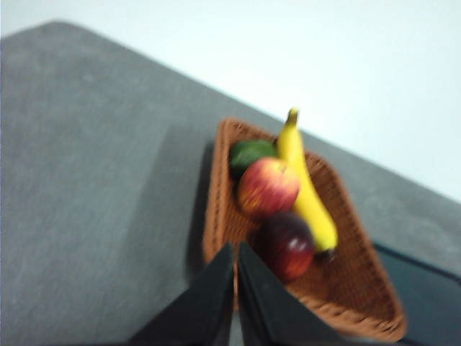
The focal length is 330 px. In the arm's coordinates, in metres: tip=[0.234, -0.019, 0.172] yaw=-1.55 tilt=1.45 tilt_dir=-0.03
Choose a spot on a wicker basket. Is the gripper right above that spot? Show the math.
Wicker basket: at (349, 292)
Spot straight below the gripper: below the image
Error right in the image ≈ 0.181 m
Error up in the image ≈ 0.146 m
Image right, in the arm's axes = (cos(yaw), sin(yaw)) = (cos(-1.55), sin(-1.55)) = (0.021, -1.000)
Image up, in the arm's axes = (-sin(yaw), cos(yaw)) = (1.000, 0.021)
Move = error right · image right + error up · image up = 0.181 · (0.021, -1.000) + 0.146 · (1.000, 0.021) = (0.150, -0.178) m
Goal = tip + move = (0.234, -0.019) + (0.150, -0.178) = (0.384, -0.197) m
Length of the move = √(0.150² + (-0.178)²) = 0.233 m
Lined up (within 0.02 m)? 0.233 ≥ 0.02, so no
